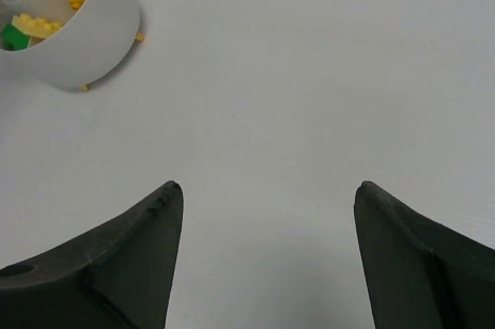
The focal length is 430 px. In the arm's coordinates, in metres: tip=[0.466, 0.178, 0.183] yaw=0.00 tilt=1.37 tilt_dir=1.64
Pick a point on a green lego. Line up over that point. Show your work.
Green lego: at (15, 41)
Going straight down, the gripper lands at: (358, 280)
Offset right in the image ≈ -0.327 m
Offset up in the image ≈ 0.255 m
Image right, in the arm's axes = (cos(yaw), sin(yaw)) = (cos(0.00), sin(0.00)) = (1.000, 0.000)
Image up, in the arm's axes = (-sin(yaw), cos(yaw)) = (0.000, 1.000)
Move = offset right * image right + offset up * image up = -0.327 * (1.000, 0.000) + 0.255 * (0.000, 1.000) = (-0.327, 0.255) m
New position = tip + move = (0.466, 0.178) + (-0.327, 0.255) = (0.139, 0.433) m
Length of the move = sqrt((-0.327)^2 + 0.255^2) = 0.415 m
Lined up already (within 0.02 m)? 0.415 >= 0.02, so no
